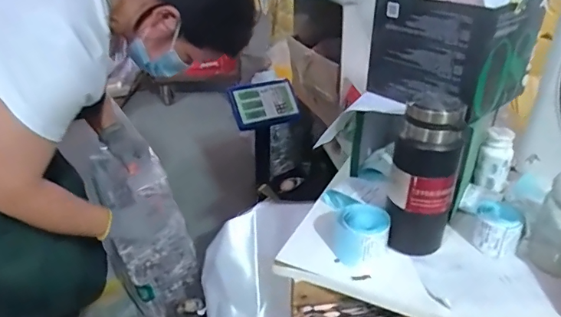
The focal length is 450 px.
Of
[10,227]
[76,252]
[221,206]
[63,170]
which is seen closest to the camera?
[10,227]

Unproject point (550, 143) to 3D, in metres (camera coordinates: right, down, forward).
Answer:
(0.423, -0.024, 0.710)

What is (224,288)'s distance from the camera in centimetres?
101.2

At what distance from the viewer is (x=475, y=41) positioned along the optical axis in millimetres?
552

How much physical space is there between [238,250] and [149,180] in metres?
0.261

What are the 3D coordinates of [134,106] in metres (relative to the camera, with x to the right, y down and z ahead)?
(-0.848, -0.303, 2.619)

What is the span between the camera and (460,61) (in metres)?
0.578

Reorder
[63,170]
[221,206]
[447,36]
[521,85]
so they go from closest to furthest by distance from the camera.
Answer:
[447,36] < [521,85] < [63,170] < [221,206]

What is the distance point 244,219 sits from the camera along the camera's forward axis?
1.130 m

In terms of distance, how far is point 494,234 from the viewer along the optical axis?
1.967 ft

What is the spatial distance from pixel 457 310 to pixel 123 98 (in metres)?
2.290

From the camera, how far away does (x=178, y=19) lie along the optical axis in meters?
0.753

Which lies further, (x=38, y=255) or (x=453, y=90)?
(x=38, y=255)

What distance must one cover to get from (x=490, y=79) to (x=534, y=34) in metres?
0.104

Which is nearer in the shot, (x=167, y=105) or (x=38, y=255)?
(x=38, y=255)

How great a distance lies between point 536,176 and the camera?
72.6cm

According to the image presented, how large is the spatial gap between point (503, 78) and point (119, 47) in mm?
712

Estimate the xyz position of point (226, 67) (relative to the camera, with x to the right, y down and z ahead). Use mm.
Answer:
(-301, -504, 2516)

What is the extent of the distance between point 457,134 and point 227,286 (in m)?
0.651

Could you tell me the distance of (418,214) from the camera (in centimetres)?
60.0

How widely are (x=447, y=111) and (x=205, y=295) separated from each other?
75.5 centimetres

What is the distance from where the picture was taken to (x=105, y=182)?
1.070 meters

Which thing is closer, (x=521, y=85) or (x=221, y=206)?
(x=521, y=85)
